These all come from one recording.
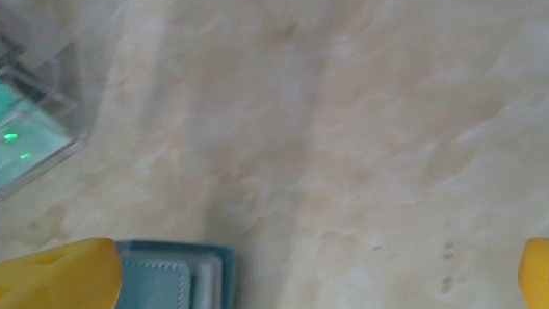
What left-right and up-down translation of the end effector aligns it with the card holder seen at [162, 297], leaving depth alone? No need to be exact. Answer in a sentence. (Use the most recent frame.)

Go 70 mm left and 83 mm down.

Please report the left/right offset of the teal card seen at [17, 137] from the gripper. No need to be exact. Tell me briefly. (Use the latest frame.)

About 205 mm left.

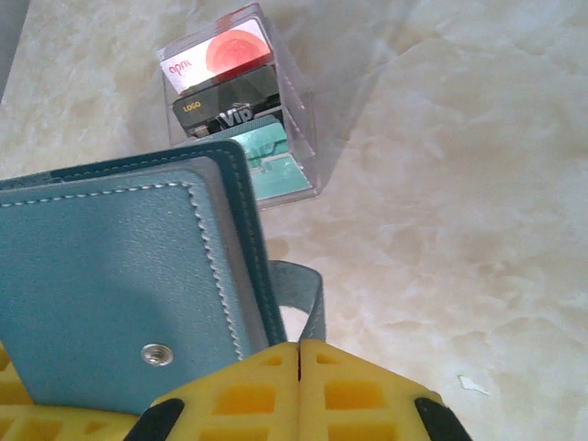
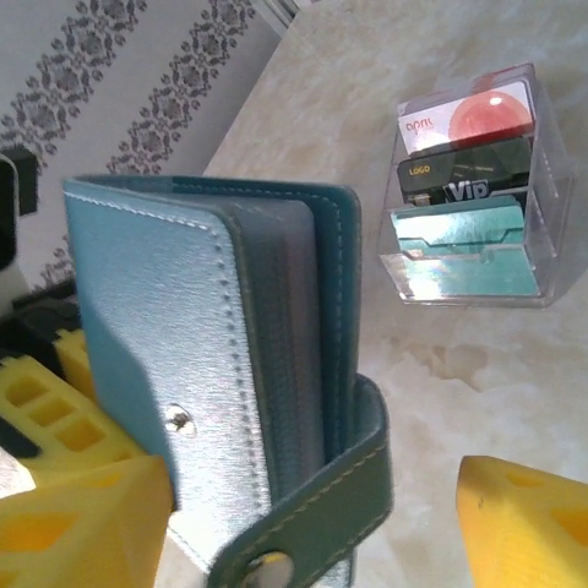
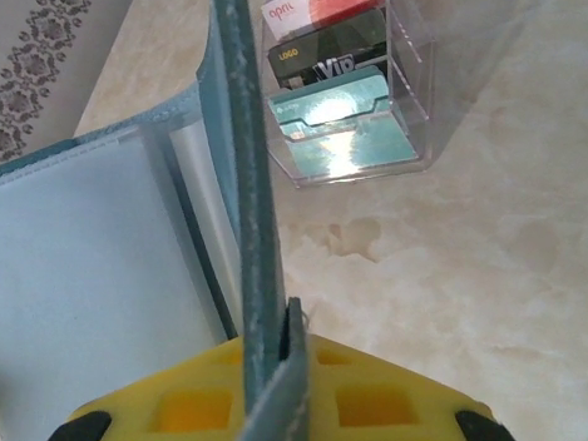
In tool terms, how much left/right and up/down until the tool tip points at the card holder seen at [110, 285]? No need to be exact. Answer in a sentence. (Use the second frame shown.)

Adjust 47 mm left and 19 mm up.

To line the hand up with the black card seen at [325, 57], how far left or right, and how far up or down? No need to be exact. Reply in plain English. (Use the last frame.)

Needs 33 mm right and 3 mm up to point at the black card seen at [325, 57].

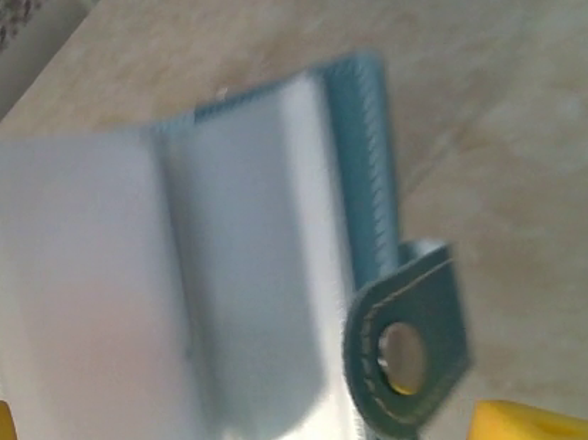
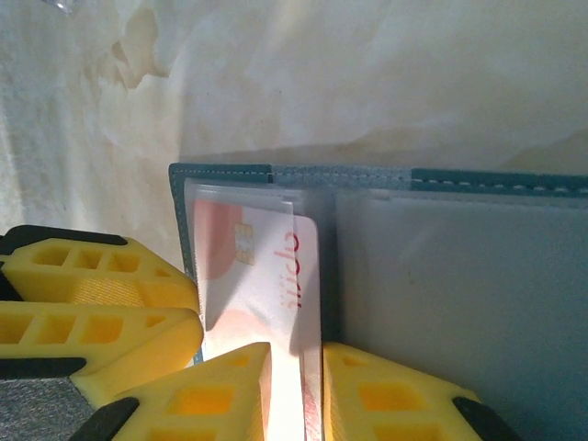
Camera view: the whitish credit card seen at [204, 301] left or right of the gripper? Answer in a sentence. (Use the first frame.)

For the whitish credit card seen at [204, 301], it's left.

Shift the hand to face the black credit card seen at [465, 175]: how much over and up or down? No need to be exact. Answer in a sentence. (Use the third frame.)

That's 96 mm right and 11 mm up.

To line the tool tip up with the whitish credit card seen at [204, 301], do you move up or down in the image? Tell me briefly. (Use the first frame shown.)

Down, as the camera sees it.

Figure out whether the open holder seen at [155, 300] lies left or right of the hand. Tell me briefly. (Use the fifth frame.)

Left for the open holder seen at [155, 300].

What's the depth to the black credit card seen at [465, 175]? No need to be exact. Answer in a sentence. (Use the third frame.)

It's roughly 300 mm from the lens.

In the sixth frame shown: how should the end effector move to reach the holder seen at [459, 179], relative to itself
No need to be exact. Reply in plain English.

33 mm right, 49 mm up and 1 mm forward in the hand's frame.

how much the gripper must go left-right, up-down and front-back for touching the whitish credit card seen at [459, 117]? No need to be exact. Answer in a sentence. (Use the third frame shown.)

Go 92 mm right, 44 mm up and 248 mm forward.

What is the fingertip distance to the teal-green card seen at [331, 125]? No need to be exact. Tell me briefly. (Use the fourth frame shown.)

230 mm.

